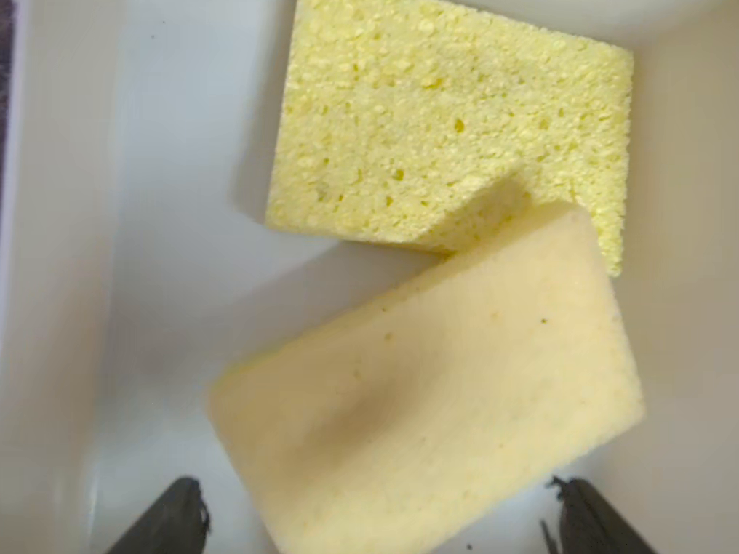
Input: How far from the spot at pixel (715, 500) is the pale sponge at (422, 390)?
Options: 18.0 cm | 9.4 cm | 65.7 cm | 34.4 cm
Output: 9.4 cm
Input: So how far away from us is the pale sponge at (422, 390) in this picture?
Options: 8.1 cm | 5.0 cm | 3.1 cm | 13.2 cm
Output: 13.2 cm
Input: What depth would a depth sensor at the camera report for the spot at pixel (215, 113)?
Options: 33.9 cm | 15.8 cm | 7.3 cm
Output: 15.8 cm
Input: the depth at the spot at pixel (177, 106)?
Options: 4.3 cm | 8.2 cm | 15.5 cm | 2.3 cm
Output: 15.5 cm
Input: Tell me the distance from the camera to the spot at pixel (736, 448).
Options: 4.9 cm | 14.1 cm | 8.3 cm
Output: 14.1 cm
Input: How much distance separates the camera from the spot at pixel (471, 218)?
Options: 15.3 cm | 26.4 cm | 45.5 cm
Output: 15.3 cm
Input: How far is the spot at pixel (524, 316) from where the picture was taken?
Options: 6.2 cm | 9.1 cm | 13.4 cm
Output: 13.4 cm
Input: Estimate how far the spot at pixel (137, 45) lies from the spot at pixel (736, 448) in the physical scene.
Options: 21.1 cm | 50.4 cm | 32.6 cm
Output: 21.1 cm
